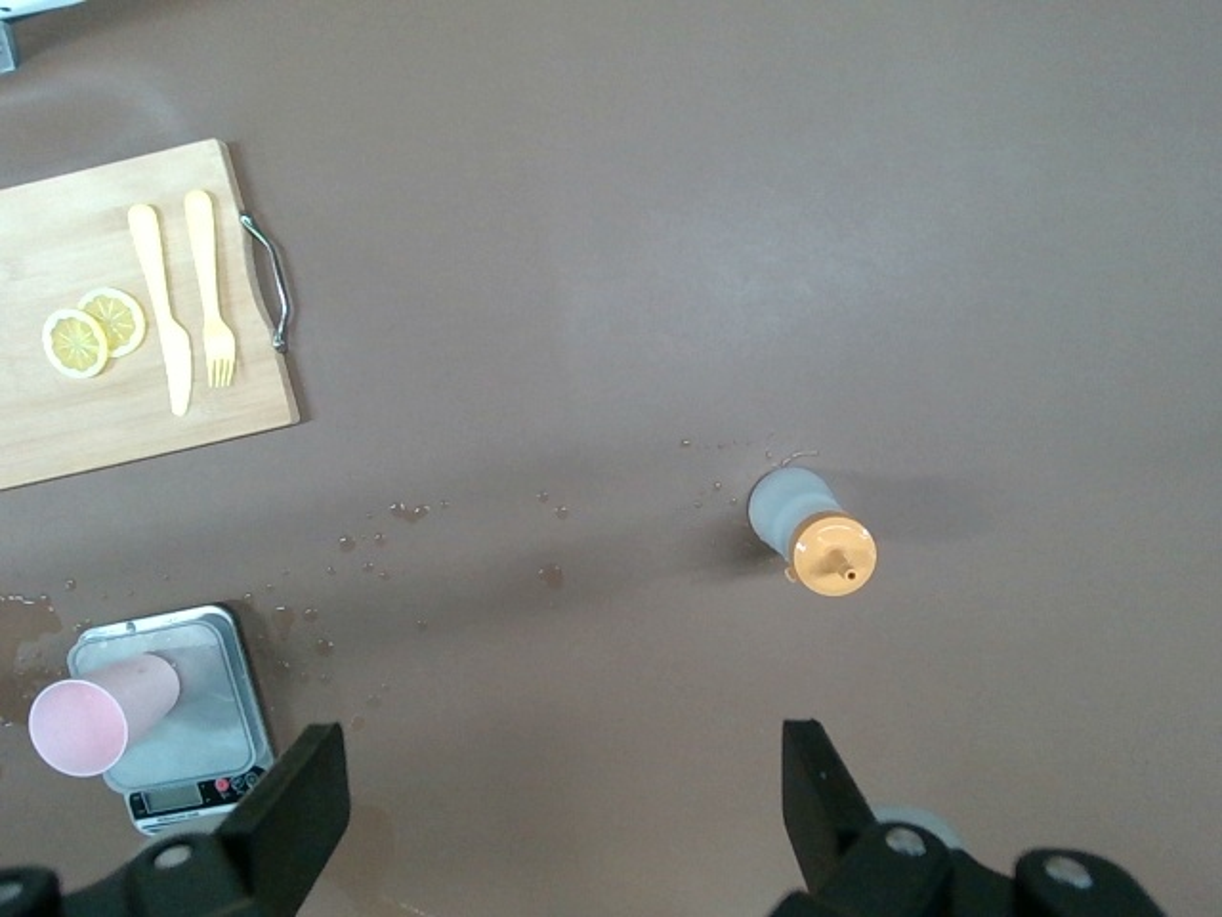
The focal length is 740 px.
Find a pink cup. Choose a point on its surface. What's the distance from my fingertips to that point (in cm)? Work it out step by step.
Where the fingertips would meet: at (567, 730), depth ≈ 16.4 cm
Pink cup: at (86, 717), depth ≈ 55.1 cm
Forward = object depth - fingertip depth = 55.1 - 16.4 = 38.7 cm
Right of the fingertips ≈ -38.7 cm
Down from the fingertips ≈ 13.3 cm
Straight-line distance = sqrt(forward^2 + right^2 + down^2) = sqrt(38.7^2 + (-38.7)^2 + 13.3^2) = 56.3 cm
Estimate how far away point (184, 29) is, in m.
0.604
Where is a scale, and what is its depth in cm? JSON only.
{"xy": [205, 755], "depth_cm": 65.2}
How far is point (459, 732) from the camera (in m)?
0.674
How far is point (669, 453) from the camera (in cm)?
63.0
